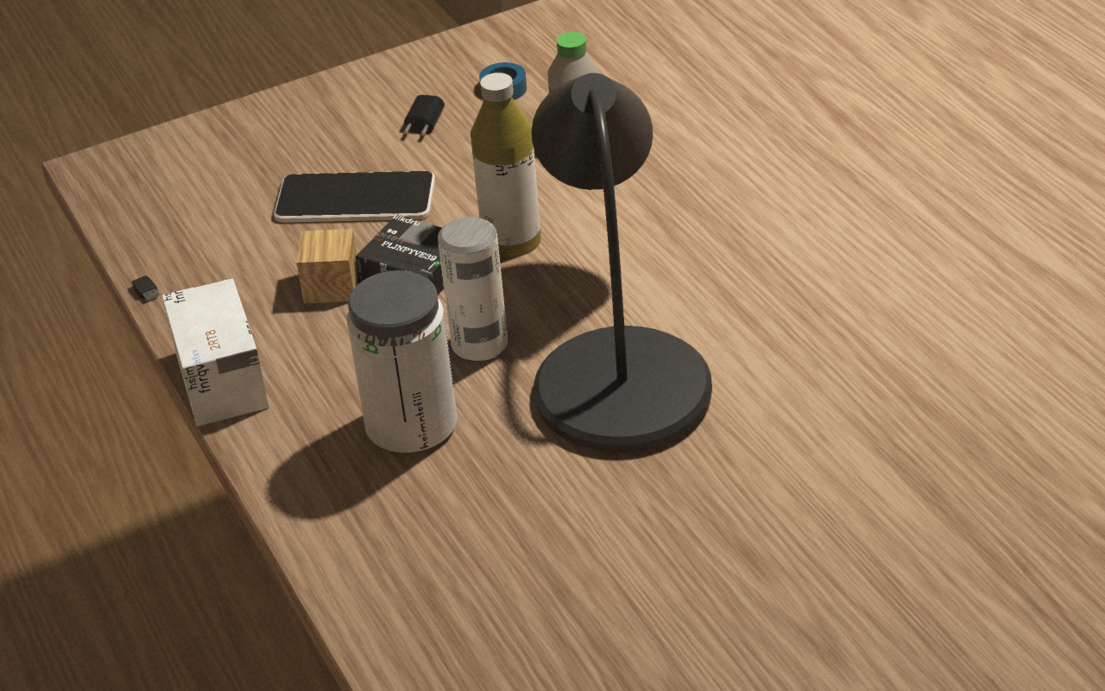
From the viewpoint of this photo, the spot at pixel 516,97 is 2.12 m away.
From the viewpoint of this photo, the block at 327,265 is 1.84 m away.
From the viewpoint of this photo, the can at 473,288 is 1.73 m away.
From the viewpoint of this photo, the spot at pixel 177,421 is 3.07 m away.
